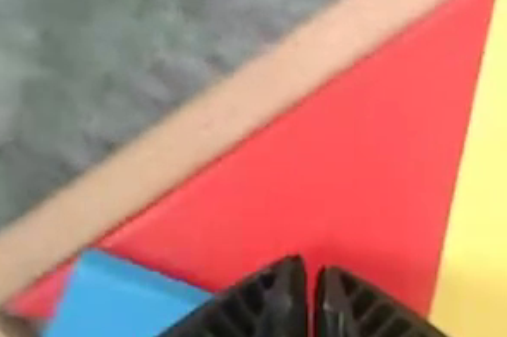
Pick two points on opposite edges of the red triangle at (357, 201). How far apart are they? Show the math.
Physical size ~ 4.1 cm
Opposite edges: (293, 108), (428, 305)
Size in the image = sqrt((428 - 293)**2 + (305 - 108)**2) = 239 px
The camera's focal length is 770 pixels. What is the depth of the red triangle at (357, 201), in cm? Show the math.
Depth = focal length * physical size / size in the image = 770 * 4.1 / 239 = 13.2 cm
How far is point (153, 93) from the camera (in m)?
0.13
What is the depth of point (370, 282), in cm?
13.2
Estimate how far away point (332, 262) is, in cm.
13.1
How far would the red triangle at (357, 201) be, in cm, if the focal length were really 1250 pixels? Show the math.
Depth = focal length * physical size / size in the image = 1250 * 4.1 / 239 = 21.4 cm
